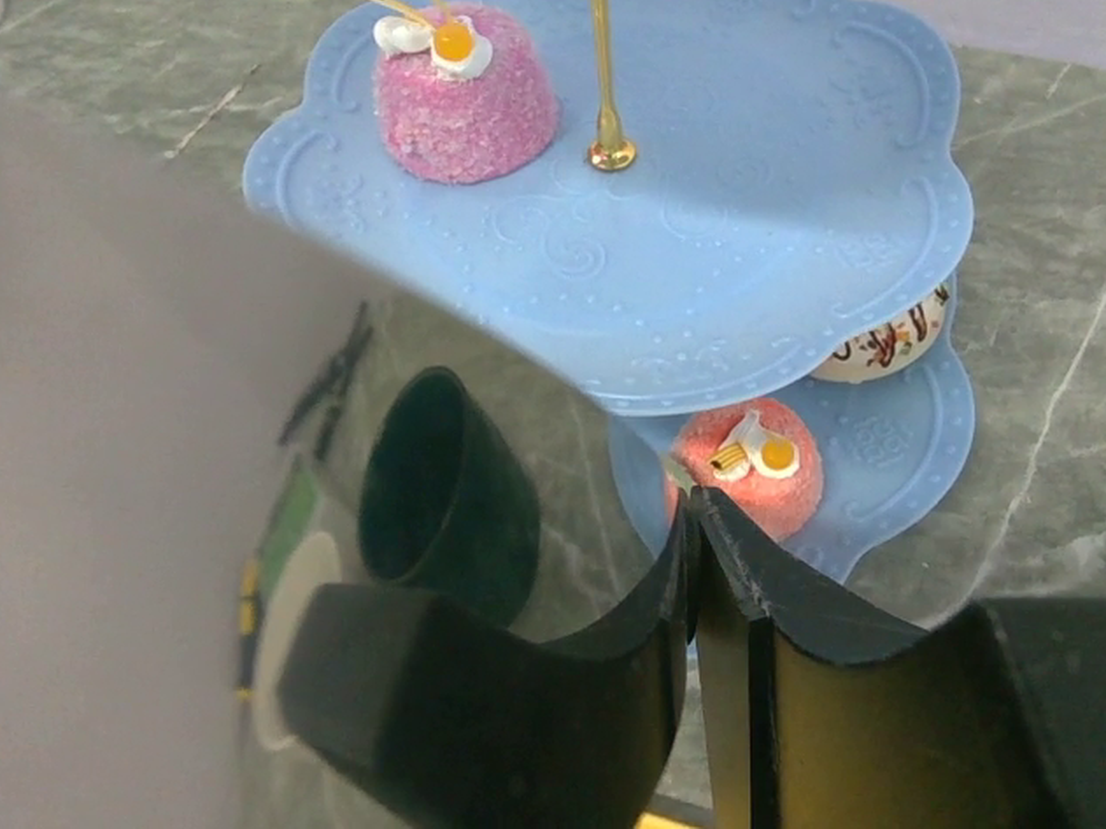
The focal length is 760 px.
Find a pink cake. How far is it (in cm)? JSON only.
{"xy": [467, 128], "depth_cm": 21.6}
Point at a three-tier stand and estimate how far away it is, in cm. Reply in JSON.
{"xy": [735, 219], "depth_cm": 21.7}
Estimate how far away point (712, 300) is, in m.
0.200
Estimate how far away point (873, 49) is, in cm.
23.1
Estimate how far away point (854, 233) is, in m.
0.205
